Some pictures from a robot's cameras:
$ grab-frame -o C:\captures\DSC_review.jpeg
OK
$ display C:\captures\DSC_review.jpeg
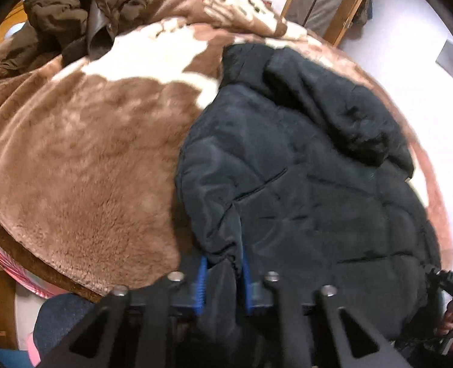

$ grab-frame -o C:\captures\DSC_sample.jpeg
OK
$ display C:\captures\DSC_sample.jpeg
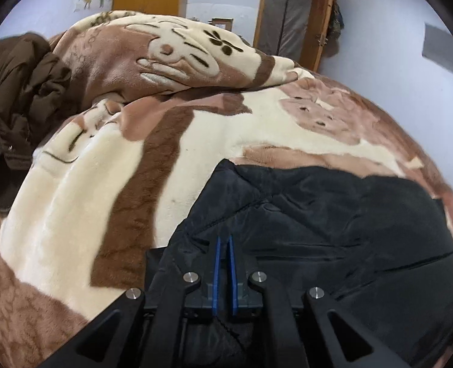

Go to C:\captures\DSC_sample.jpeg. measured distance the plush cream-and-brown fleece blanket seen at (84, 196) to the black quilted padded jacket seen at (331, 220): 27.3 cm
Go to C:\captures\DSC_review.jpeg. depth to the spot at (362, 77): 67.6 cm
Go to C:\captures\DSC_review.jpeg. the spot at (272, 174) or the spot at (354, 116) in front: The spot at (272, 174)
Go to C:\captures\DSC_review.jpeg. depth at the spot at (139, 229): 11.9 cm
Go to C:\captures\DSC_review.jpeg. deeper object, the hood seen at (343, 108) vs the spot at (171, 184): The hood seen at (343, 108)
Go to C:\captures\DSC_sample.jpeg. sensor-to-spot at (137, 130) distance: 29.3 cm
